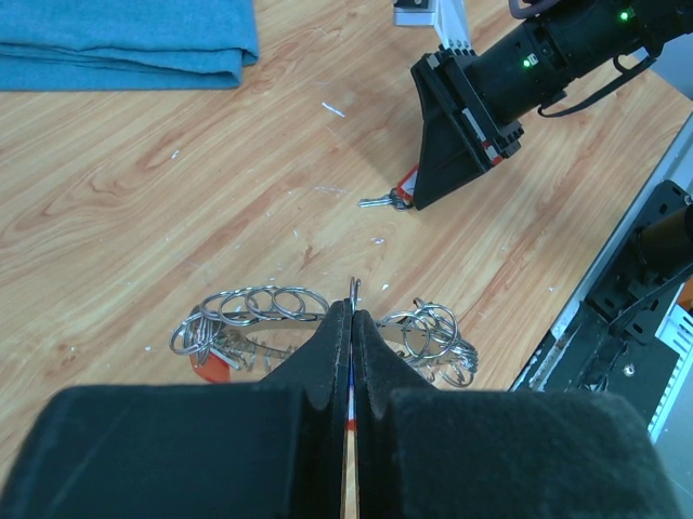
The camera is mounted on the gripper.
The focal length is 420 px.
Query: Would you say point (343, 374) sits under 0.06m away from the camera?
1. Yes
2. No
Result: 2
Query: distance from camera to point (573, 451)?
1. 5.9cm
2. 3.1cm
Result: 2
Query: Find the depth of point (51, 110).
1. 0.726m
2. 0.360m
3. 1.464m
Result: 2
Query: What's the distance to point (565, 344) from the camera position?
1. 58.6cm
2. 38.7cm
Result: 2
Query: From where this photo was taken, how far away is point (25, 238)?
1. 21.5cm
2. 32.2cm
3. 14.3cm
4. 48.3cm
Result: 2
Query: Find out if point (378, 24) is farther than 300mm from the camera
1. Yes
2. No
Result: 1
